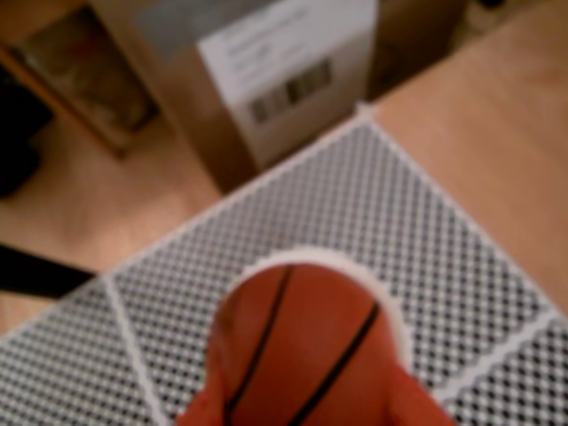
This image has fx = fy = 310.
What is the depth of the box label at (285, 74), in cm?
41.0
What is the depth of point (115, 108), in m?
0.976
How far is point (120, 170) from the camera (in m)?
1.019
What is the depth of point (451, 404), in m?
0.211
